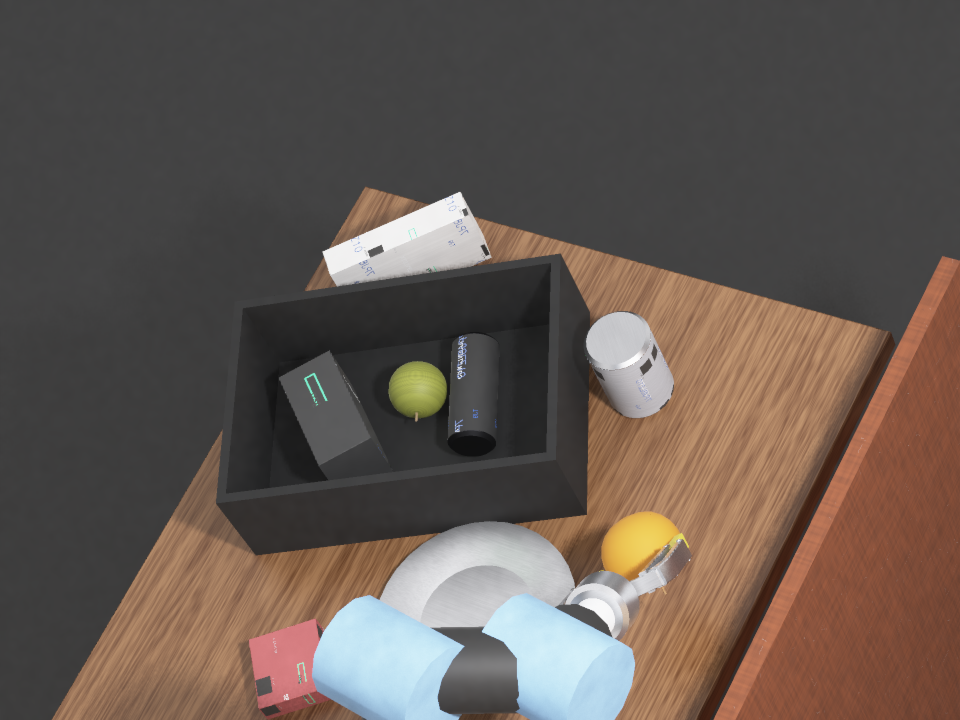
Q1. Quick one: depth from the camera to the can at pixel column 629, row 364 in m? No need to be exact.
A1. 3.1

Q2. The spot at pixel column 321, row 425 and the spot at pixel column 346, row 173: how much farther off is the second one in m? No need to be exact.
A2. 1.1

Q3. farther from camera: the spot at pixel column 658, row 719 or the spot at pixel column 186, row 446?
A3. spot at pixel column 186, row 446

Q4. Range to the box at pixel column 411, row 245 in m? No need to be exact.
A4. 3.3

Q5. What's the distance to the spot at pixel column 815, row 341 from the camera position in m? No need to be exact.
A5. 3.2

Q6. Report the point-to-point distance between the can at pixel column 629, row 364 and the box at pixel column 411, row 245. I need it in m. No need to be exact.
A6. 0.3

